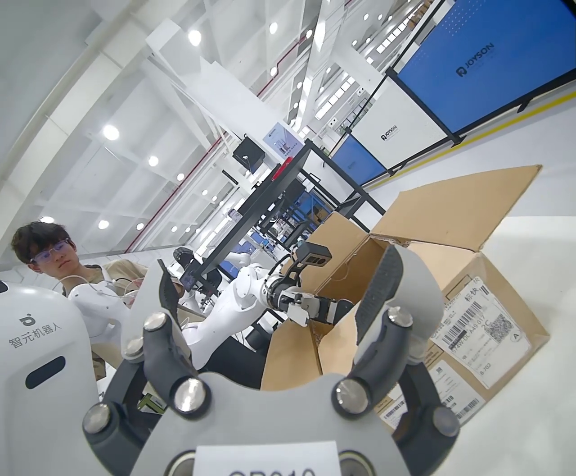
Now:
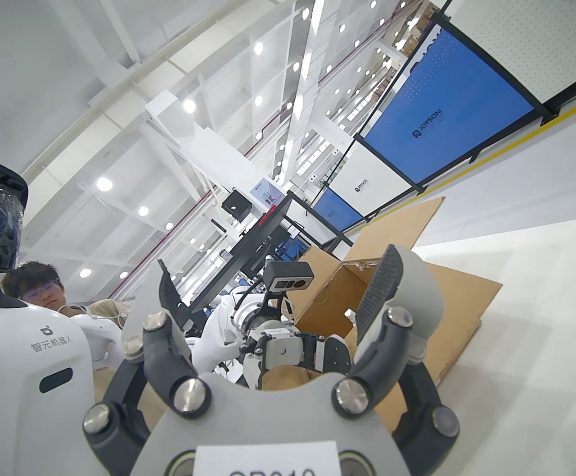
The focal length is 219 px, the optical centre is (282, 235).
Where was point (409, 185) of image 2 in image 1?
[444, 134]
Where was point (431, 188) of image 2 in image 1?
[469, 139]
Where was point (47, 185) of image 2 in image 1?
[54, 136]
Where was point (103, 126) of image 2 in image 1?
[103, 67]
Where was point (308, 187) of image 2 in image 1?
[327, 133]
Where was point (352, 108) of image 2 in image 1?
[382, 38]
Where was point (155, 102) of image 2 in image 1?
[156, 35]
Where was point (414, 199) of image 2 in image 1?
[448, 152]
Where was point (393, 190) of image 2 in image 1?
[425, 140]
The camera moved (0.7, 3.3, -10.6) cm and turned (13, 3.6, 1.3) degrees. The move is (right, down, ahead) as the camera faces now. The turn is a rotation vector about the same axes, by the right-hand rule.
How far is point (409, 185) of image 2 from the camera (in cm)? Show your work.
In image 1: (444, 134)
Lens distortion: too large to triangulate
Depth ≈ 296.9 cm
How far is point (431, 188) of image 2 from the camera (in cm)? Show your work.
In image 1: (469, 139)
Lens distortion: too large to triangulate
Depth ≈ 266.4 cm
